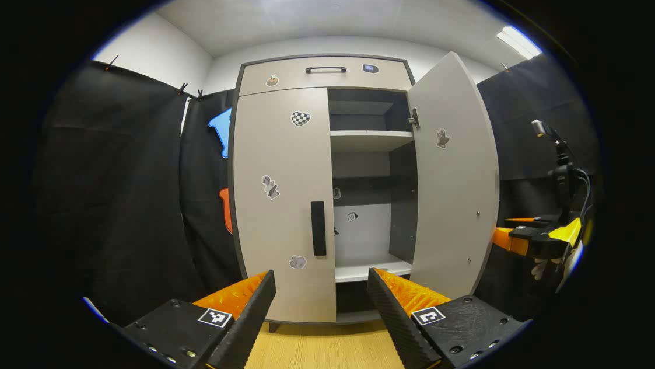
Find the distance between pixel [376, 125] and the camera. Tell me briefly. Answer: Pixel [376, 125] appears at a camera distance of 73.0 cm.
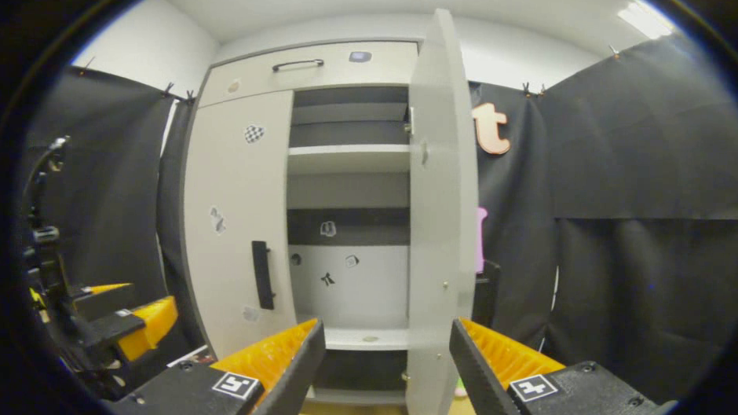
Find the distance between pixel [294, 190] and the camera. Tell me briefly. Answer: Pixel [294, 190] appears at a camera distance of 53.8 cm.
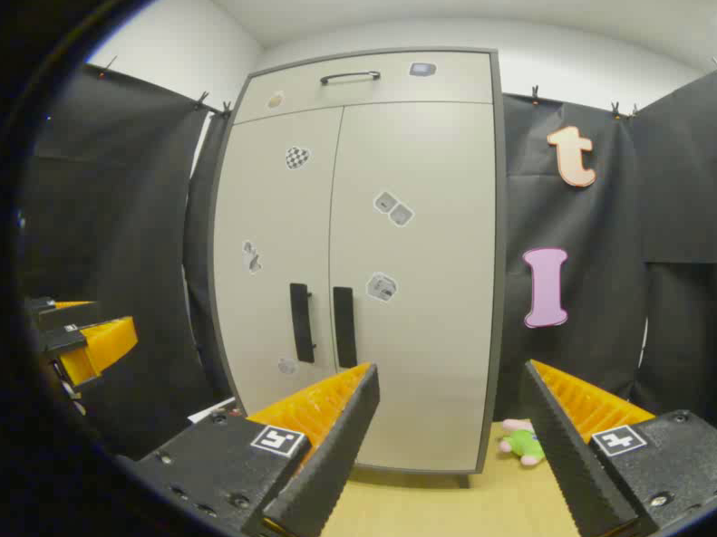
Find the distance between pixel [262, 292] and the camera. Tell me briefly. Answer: Pixel [262, 292] appears at a camera distance of 52.1 cm.
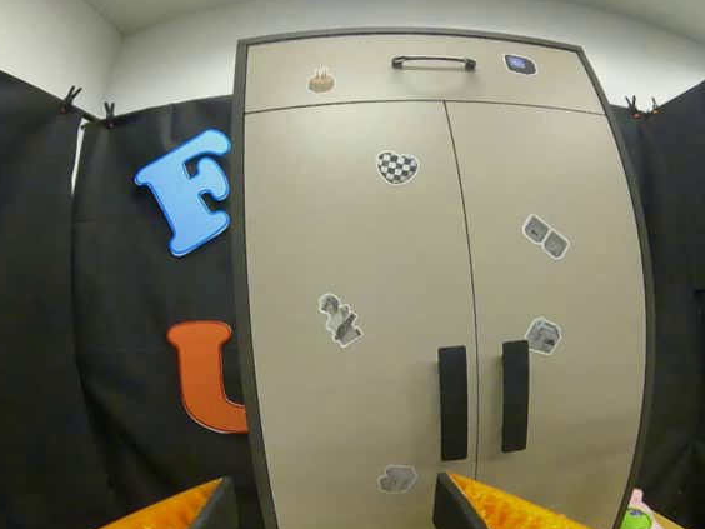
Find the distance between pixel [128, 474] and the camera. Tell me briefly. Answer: Pixel [128, 474] appears at a camera distance of 79.7 cm.
